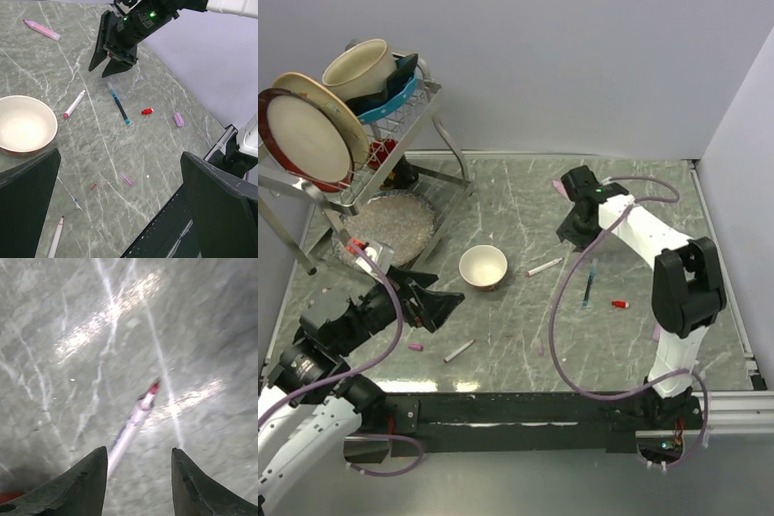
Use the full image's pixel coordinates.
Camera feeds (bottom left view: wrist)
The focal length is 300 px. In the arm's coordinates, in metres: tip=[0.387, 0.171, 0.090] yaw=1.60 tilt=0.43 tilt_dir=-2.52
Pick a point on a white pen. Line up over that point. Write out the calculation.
White pen: pixel (132, 421)
Where the gripper would land: (168, 394)
Gap right in the picture ≈ -0.028 m
Gap up in the picture ≈ -0.025 m
Picture right, in the arm's axes = (cos(yaw), sin(yaw)) = (cos(1.60), sin(1.60)) = (-0.029, 1.000)
Picture up, in the arm's axes = (-sin(yaw), cos(yaw)) = (-1.000, -0.029)
Move = gap right × picture right + gap up × picture up = -0.028 × (-0.029, 1.000) + (-0.025) × (-1.000, -0.029) = (0.026, -0.027) m
Target = tip + move = (0.387, 0.171) + (0.026, -0.027) = (0.413, 0.144) m
Distance to move = √(0.026² + (-0.027)²) = 0.037 m
Lined up to begin with (within 0.02 m)? 0.037 ≥ 0.02, so no
